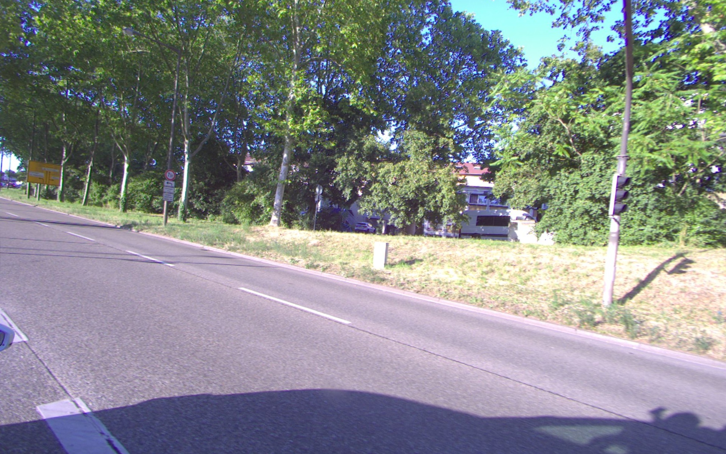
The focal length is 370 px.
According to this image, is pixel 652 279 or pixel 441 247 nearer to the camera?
pixel 652 279

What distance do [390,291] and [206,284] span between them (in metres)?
4.59

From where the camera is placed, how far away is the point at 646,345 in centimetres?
669

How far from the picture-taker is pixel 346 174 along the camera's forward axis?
2051 centimetres

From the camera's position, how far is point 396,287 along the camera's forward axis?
33.2 feet

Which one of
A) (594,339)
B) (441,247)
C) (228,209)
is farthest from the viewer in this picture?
(228,209)

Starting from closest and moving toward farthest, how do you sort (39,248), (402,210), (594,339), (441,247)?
(594,339) < (39,248) < (441,247) < (402,210)

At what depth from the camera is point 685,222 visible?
1416 cm

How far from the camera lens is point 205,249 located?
1560 centimetres

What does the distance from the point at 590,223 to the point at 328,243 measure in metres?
11.9

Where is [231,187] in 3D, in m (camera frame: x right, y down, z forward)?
(-13.64, -4.90, 38.17)

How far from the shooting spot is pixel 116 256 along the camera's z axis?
10.2 metres

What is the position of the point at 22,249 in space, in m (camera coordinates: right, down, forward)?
(-8.56, 0.31, 9.33)

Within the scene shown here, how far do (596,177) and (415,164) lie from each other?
9758 millimetres

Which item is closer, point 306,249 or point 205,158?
point 306,249

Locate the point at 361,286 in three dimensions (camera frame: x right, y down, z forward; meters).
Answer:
(-0.08, 1.33, 10.52)

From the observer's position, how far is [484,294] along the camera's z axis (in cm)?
942

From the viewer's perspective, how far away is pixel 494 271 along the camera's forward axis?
11.7 metres

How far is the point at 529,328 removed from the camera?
7.47 metres

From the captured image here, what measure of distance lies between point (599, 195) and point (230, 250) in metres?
15.5

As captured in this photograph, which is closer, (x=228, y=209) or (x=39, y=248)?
(x=39, y=248)

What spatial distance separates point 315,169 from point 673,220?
18710mm

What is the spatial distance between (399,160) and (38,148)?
216 feet
